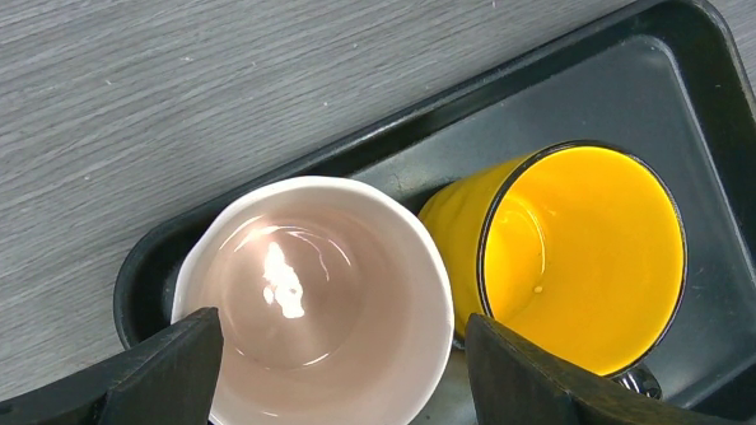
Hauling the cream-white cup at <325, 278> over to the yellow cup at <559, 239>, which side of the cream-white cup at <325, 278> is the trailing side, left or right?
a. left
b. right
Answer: a
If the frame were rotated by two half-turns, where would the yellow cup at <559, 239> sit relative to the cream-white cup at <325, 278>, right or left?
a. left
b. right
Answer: b
